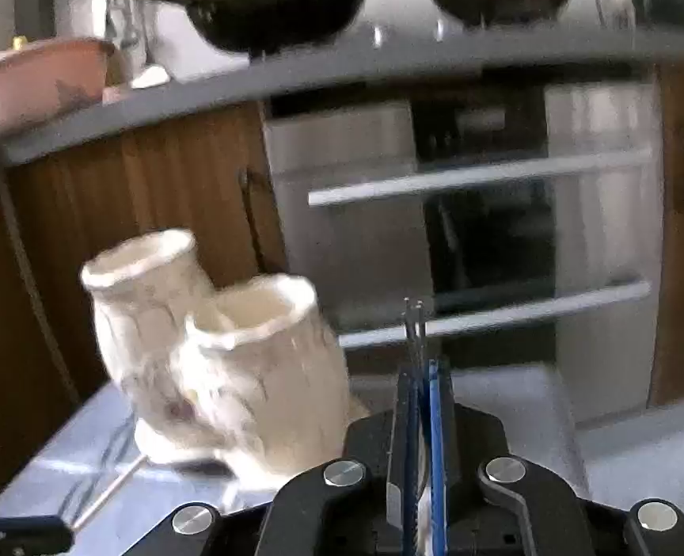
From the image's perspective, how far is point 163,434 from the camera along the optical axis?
1.018 ft

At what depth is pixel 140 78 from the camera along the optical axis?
1107 millimetres

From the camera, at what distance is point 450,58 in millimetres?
565

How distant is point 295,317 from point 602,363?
0.687 m

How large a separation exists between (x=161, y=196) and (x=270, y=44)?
1.172 ft

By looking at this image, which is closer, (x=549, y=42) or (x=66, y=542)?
(x=66, y=542)

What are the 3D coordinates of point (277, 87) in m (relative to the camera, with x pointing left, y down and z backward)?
(0.088, -0.240, -0.588)

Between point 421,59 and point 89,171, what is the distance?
507 millimetres

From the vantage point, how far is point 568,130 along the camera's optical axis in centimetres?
61.2

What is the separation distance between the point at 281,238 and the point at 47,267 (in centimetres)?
42.2

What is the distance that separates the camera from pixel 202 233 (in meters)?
0.687

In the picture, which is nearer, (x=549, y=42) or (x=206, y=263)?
(x=549, y=42)

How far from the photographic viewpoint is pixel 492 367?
0.746m

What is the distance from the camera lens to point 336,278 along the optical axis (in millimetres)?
703

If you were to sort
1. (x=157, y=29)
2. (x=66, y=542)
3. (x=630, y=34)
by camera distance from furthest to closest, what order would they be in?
1. (x=157, y=29)
2. (x=630, y=34)
3. (x=66, y=542)

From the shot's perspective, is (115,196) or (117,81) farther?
(117,81)

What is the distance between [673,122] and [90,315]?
0.987 m

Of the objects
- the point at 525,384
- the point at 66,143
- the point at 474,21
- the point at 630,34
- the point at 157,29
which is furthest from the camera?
the point at 157,29

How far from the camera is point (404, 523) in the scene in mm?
73

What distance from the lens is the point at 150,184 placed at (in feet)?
2.178

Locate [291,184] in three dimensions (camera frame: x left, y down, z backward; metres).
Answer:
(0.070, -0.127, -0.658)

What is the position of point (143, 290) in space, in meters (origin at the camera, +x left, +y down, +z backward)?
(0.119, 0.008, -0.275)

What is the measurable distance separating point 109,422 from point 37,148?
469mm
